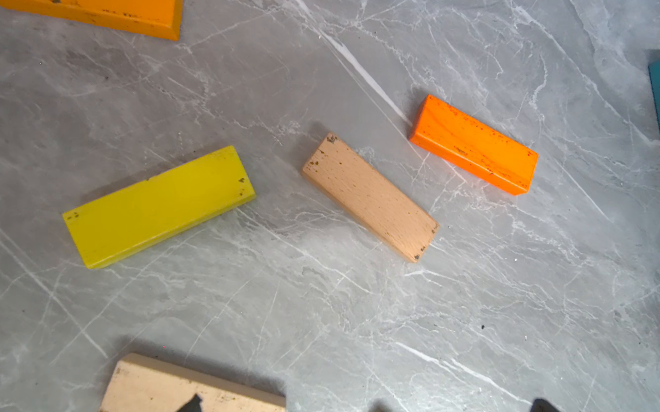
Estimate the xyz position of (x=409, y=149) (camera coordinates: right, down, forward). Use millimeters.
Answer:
(55, -36, 224)

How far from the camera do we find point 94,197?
0.200 m

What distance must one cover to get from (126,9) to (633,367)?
406 millimetres

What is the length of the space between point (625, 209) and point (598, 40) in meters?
0.132

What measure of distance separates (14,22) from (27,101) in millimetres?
41

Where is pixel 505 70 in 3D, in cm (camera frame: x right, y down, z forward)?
(13.3, -9.5, 24.2)

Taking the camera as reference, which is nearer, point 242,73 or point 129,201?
point 129,201

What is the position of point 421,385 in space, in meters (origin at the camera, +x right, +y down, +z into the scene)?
(0.060, 0.110, 0.203)

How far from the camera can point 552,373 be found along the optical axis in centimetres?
21.4

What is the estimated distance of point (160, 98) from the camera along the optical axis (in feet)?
0.694

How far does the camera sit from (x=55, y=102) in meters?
0.205

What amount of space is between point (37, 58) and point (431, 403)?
11.69 inches

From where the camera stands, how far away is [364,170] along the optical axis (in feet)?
0.668

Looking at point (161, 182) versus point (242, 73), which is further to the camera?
point (242, 73)

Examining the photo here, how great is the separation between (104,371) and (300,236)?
12.3 centimetres

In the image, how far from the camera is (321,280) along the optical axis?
206 mm

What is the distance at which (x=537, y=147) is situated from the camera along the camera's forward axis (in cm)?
23.7

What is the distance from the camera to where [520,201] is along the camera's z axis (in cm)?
22.9

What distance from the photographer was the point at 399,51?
0.766ft

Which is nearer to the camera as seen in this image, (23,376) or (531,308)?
(23,376)
